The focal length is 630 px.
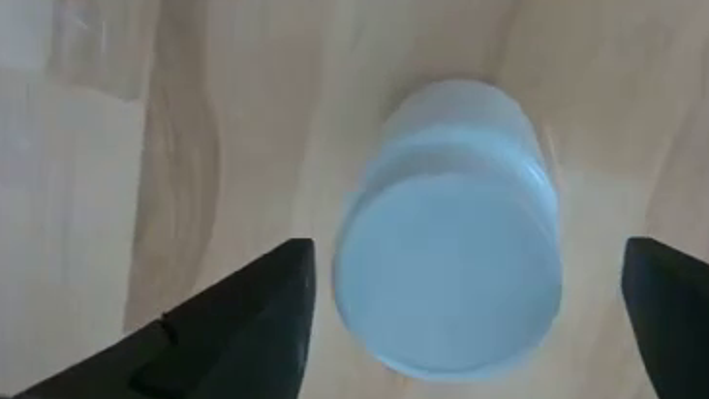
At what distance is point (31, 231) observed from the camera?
19.2 cm

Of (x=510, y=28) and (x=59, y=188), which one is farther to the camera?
(x=59, y=188)

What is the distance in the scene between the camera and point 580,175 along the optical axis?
155 mm

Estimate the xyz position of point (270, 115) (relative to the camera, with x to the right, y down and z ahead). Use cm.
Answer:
(-2.1, -2.2, 16.6)

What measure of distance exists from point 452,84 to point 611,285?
70 mm

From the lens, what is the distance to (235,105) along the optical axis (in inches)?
6.58

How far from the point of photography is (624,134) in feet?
0.491

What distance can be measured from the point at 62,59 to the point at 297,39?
0.209 ft

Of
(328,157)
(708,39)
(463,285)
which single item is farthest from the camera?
(328,157)

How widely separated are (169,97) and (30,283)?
7.5 centimetres

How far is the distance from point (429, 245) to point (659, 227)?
0.308 feet

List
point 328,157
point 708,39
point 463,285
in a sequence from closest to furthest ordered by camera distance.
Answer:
point 463,285 < point 708,39 < point 328,157

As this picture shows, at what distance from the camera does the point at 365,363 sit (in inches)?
7.35

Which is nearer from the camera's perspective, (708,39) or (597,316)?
(708,39)

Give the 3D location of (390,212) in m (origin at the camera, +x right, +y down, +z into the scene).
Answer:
(0.005, 0.002, 0.091)

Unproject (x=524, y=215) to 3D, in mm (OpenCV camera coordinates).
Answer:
(24, 2, 88)

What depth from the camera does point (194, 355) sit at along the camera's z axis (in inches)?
2.72

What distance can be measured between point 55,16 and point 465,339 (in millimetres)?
137

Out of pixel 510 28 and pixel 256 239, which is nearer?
pixel 510 28

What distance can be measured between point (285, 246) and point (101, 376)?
0.134 feet

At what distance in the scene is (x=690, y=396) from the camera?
0.083 metres

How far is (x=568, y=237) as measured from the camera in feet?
0.530

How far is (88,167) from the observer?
18.1 cm
